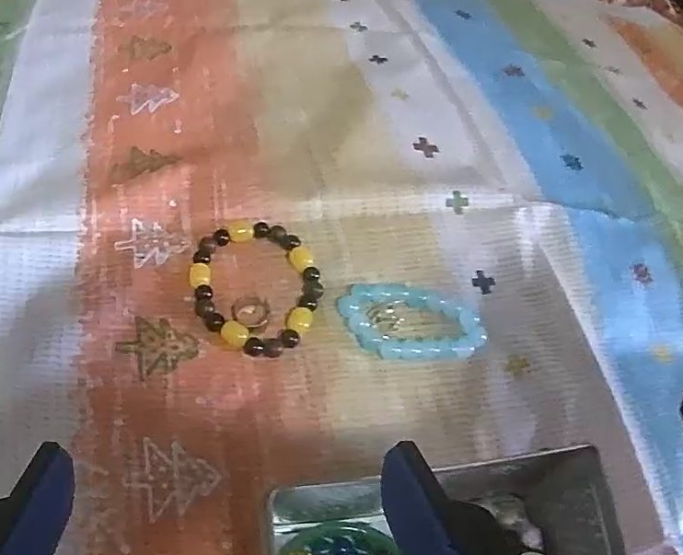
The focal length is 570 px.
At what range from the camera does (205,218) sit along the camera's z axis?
1.044 feet

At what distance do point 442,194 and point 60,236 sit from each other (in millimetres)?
238

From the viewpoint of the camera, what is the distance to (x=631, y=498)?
25.8 cm

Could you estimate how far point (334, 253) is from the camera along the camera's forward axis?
12.74 inches

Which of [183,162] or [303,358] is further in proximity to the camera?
[183,162]

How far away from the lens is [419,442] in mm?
269

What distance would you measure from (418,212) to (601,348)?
0.477 feet

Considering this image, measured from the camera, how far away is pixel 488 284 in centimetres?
33.7

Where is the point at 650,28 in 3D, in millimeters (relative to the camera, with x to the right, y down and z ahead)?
(495, -380, 723)

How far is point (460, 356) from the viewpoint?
0.992 feet

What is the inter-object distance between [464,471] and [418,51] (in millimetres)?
396

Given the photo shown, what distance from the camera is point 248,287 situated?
0.299m

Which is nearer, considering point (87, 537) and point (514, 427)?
point (87, 537)

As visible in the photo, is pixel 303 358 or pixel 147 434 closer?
pixel 147 434

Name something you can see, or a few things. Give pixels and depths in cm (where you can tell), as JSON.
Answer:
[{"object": "yellow-and-brown bead bracelet", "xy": [259, 304]}, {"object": "open metal tin", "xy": [608, 515], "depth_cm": 19.8}, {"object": "light-blue bead bracelet", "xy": [410, 324]}]

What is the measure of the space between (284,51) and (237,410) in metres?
0.308

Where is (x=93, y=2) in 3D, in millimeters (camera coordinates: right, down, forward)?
(-212, -256, 434)

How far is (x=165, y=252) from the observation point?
0.299m
